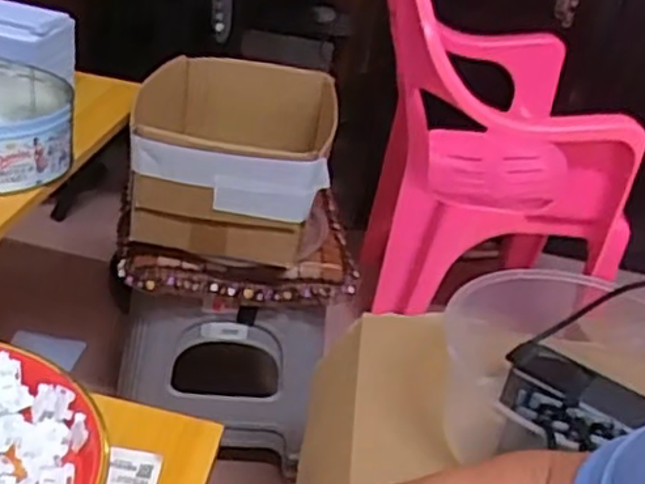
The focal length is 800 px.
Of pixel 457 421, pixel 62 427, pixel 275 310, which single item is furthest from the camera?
pixel 275 310

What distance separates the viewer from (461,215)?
1228 mm

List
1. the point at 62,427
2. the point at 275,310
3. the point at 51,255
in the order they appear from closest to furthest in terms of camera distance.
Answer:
the point at 62,427, the point at 275,310, the point at 51,255

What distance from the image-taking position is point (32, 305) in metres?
1.422

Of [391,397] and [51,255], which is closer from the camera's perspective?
[391,397]

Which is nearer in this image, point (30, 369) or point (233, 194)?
point (30, 369)

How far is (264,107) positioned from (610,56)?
2.149 ft

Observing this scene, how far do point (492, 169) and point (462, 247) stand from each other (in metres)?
0.179

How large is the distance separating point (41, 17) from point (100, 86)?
6.13 inches

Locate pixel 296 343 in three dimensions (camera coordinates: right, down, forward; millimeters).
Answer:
(-36, 130, 1012)

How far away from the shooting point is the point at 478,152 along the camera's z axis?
1407 mm

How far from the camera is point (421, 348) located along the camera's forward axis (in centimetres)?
71.7

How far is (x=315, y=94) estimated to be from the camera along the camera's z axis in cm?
100.5

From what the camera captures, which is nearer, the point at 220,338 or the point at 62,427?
the point at 62,427

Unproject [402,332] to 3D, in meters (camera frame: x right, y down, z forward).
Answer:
(0.070, 0.083, 0.732)

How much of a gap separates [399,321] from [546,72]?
2.569 ft

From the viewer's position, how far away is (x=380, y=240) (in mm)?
1452

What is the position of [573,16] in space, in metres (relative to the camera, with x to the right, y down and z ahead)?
(0.382, -0.348, 1.318)

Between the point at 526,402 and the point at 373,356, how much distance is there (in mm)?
160

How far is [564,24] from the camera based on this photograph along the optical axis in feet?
4.355

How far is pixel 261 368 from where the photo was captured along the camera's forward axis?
1.021 meters

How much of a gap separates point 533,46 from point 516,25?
53 mm

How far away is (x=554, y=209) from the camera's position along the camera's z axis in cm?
121.9
